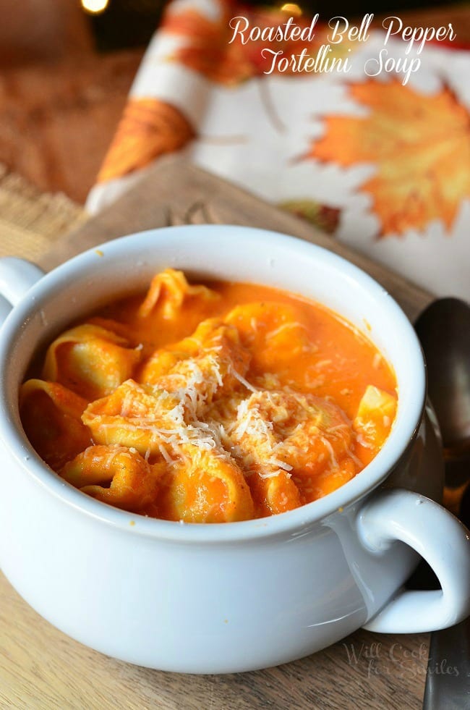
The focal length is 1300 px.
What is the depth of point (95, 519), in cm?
34.3
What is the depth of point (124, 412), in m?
0.38
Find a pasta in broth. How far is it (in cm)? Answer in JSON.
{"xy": [208, 402], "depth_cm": 38.3}
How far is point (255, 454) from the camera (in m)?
0.37
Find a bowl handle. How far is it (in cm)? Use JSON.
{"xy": [432, 548], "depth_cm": 34.3}
